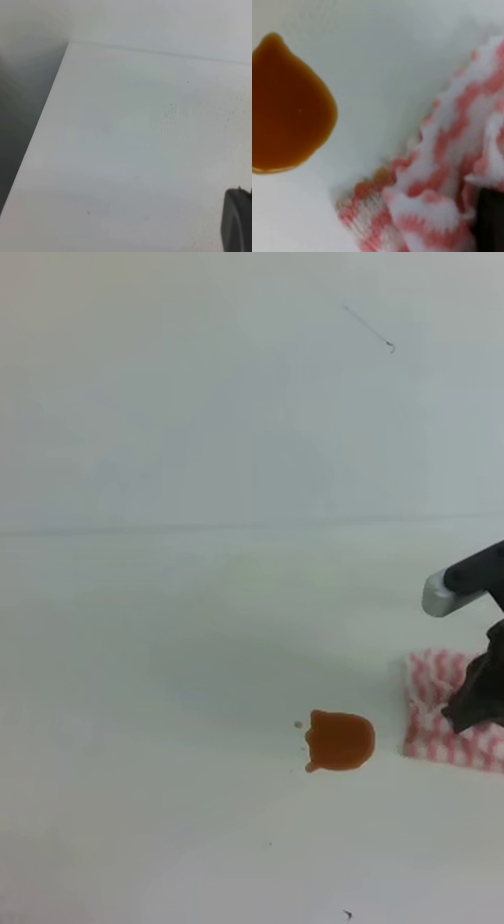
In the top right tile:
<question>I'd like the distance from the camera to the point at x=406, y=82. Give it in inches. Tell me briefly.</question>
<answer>The point at x=406, y=82 appears at a camera distance of 5 inches.</answer>
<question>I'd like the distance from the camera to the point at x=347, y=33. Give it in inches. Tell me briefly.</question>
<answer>The point at x=347, y=33 appears at a camera distance of 5 inches.</answer>
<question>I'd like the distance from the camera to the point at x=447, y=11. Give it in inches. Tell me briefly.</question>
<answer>The point at x=447, y=11 appears at a camera distance of 5 inches.</answer>
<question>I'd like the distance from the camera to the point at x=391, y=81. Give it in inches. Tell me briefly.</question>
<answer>The point at x=391, y=81 appears at a camera distance of 5 inches.</answer>
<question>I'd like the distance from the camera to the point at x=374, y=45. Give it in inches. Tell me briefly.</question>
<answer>The point at x=374, y=45 appears at a camera distance of 5 inches.</answer>
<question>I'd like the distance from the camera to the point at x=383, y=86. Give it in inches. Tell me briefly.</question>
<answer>The point at x=383, y=86 appears at a camera distance of 5 inches.</answer>
